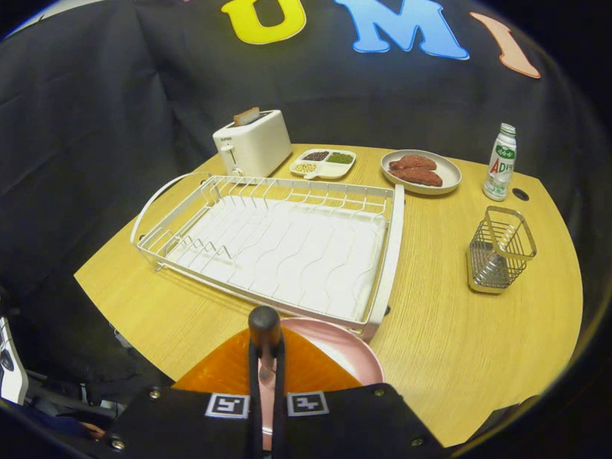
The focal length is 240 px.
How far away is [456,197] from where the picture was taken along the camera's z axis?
1.444 feet

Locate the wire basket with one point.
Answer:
(499,250)

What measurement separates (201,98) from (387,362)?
106.1cm

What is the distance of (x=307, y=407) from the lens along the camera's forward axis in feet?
0.196

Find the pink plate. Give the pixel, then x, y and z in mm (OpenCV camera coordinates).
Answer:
(346, 343), at (47, 135, 227)

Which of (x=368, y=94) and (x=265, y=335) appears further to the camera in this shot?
(x=368, y=94)

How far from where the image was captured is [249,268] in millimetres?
357

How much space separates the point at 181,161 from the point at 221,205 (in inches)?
27.43

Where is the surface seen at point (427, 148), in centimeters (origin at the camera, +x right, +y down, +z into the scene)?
(37.5, -27.5, 62.9)

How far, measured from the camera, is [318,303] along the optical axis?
294 mm

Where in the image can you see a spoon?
(264, 328)

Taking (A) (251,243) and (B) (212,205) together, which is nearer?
(A) (251,243)

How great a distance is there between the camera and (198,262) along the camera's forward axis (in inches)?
15.02

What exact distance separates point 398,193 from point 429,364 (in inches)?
8.89

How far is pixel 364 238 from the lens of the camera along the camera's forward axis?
0.378 meters

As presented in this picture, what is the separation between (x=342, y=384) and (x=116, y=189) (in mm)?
1080

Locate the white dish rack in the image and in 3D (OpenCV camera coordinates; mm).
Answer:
[276, 244], at (-49, 28, 395)

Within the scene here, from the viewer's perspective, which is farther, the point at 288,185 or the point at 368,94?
the point at 368,94

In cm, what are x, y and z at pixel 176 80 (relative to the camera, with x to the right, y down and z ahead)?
(-50.2, -72.7, 71.2)

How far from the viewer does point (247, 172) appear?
555 millimetres

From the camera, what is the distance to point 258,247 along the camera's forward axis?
0.391 metres
